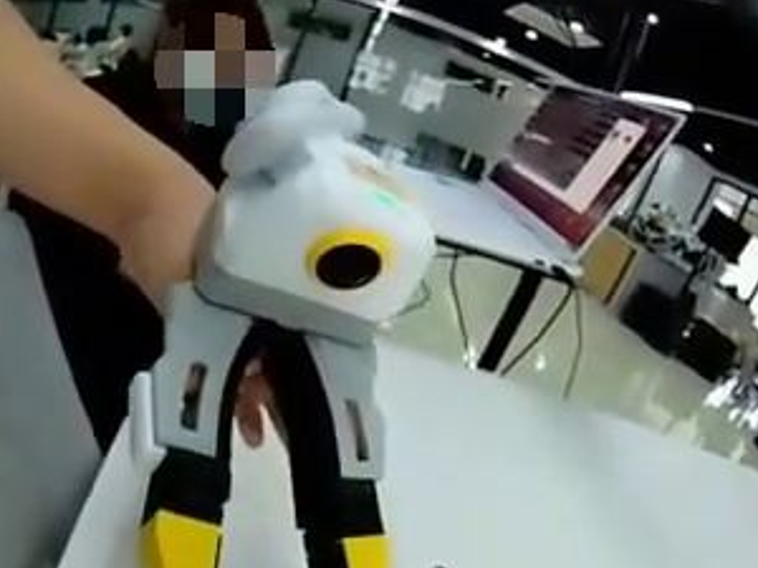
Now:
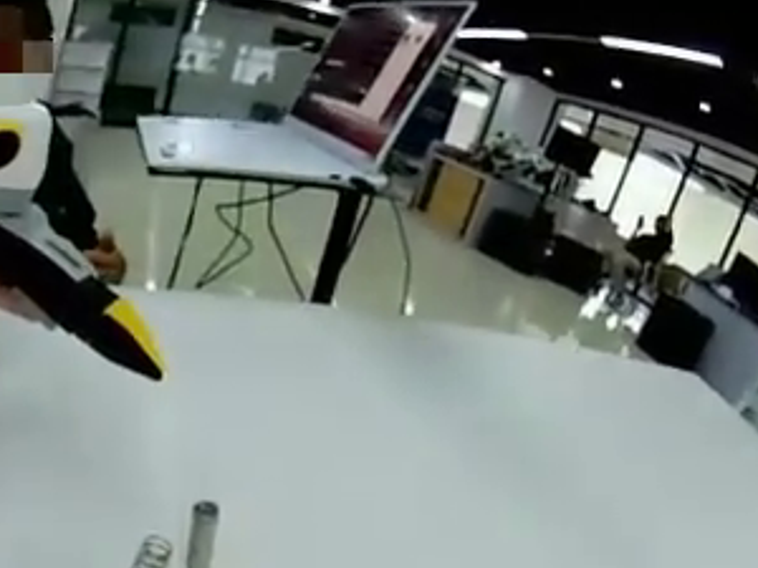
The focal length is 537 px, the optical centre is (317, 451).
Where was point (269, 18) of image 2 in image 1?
[442, 49]
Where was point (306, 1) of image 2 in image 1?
[482, 39]
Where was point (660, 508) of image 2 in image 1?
out of view
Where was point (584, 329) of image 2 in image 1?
[707, 417]
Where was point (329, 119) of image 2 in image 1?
[533, 198]
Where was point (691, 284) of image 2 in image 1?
out of view
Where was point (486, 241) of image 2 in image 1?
[629, 313]
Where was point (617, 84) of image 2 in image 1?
out of view
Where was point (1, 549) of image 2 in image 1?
[231, 566]
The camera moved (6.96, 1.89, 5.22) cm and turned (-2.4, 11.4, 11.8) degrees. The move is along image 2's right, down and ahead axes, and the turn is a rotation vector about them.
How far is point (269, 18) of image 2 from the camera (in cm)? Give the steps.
Same point in image 1: (442, 49)
Lens distortion: too large to triangulate
Depth ≈ 408.6 cm
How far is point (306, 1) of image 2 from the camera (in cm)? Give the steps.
Same point in image 1: (482, 39)
Lens distortion: too large to triangulate
Depth ≈ 412.7 cm
